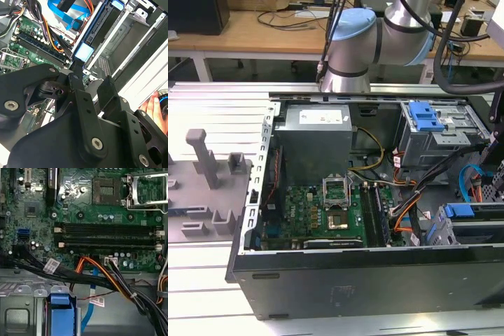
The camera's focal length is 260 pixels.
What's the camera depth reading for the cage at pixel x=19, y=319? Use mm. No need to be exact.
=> Approx. 379 mm.
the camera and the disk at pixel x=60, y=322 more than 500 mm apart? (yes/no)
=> No.
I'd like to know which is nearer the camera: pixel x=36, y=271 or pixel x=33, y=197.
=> Pixel x=36, y=271.
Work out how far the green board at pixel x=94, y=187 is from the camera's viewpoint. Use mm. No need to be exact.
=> Approx. 394 mm.
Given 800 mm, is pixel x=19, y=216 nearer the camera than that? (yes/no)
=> Yes.
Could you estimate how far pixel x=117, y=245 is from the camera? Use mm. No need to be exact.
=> Approx. 389 mm.
